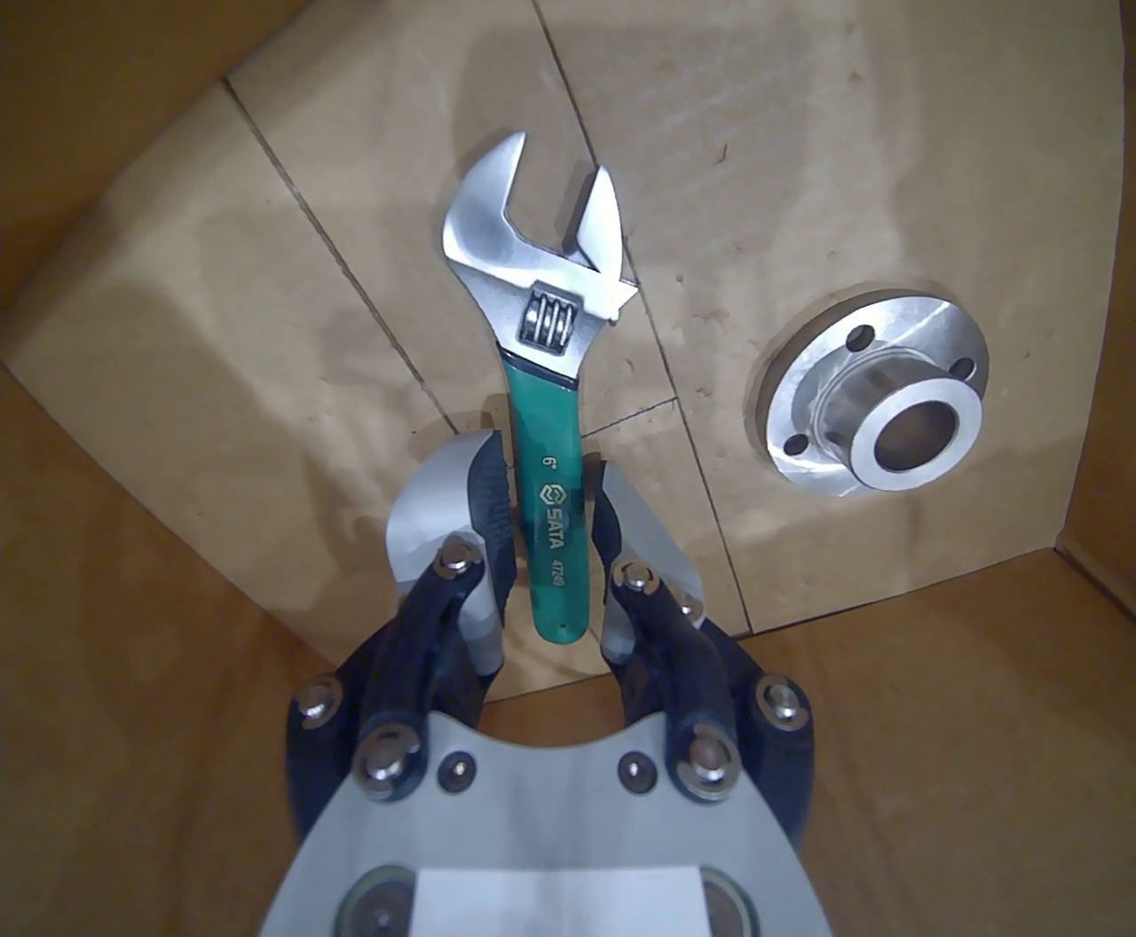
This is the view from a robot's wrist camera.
> So if the adjustable wrench at (541, 355) were to go to where the round metal flange at (874, 394) is, what's that move in the camera's left/right, up/down and forward/back? In cm, please.
right by 7.6, down by 1.2, back by 1.5
> Is the round metal flange more than 10 cm wide from edge to edge? True or false?
False.
